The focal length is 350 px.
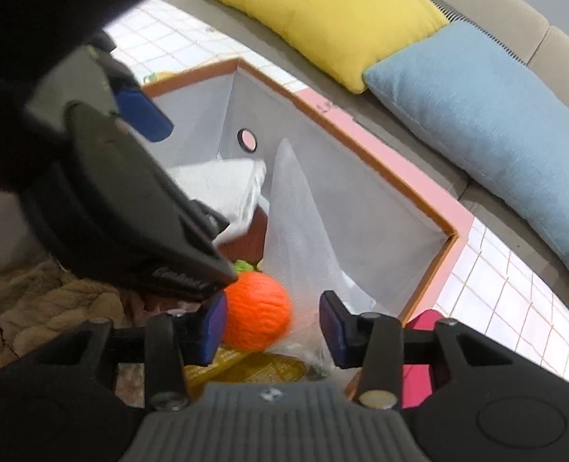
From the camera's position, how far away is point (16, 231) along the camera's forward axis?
193 millimetres

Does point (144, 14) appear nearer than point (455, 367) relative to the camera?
No

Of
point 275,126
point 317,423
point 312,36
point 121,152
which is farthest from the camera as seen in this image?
point 312,36

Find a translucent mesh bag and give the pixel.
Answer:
(299, 216)

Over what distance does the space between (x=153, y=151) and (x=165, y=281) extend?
7.72 inches

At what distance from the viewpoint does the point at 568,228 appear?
38.8 cm

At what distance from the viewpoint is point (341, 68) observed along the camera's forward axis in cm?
47.1

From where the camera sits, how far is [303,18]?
18.92 inches

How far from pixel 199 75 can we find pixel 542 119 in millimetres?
528

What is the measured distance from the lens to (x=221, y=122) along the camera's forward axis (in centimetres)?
30.6

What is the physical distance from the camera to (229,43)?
500 mm

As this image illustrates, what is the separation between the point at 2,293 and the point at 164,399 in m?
0.192

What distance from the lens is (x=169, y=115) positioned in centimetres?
24.6

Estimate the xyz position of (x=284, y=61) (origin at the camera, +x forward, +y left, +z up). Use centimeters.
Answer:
(51.6, 0.0, 26.5)

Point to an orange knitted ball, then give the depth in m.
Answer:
[258,309], 0.154 m

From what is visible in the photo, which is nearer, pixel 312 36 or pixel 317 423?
pixel 317 423

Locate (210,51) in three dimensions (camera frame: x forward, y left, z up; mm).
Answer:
(467, 107, 262)

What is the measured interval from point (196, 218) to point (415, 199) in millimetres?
154

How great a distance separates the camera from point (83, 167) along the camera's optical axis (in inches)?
2.52
